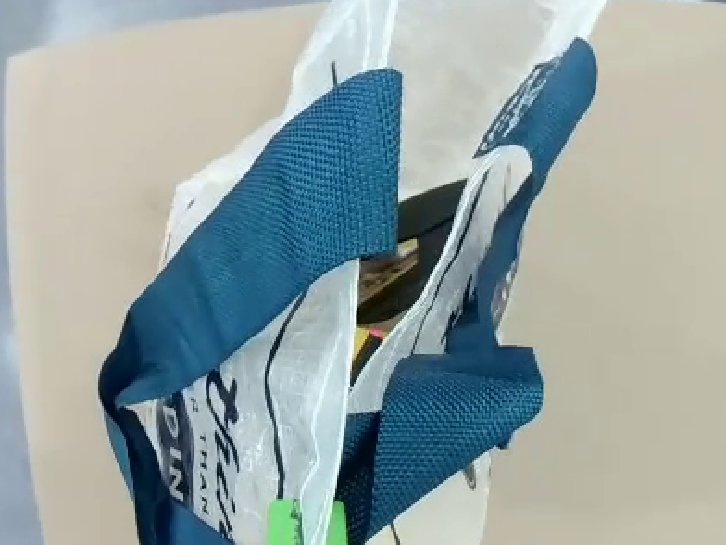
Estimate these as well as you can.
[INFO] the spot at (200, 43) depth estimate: 51 cm
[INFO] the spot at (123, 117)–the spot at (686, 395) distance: 50 cm
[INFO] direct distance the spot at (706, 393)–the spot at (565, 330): 14 cm
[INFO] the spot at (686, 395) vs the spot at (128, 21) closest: The spot at (686, 395)
